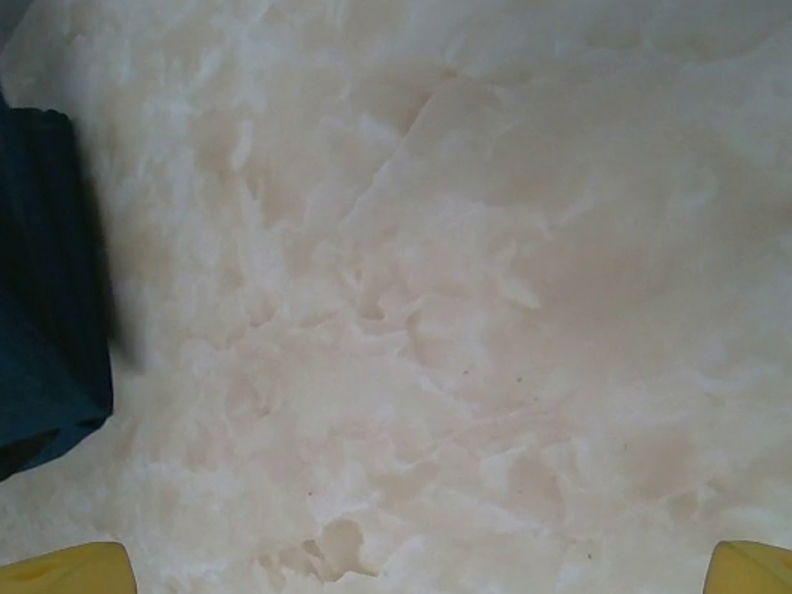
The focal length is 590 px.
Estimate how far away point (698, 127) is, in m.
0.170
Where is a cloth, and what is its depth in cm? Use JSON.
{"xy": [24, 352], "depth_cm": 32.1}
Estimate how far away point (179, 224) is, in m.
0.332
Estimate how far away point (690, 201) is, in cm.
17.3
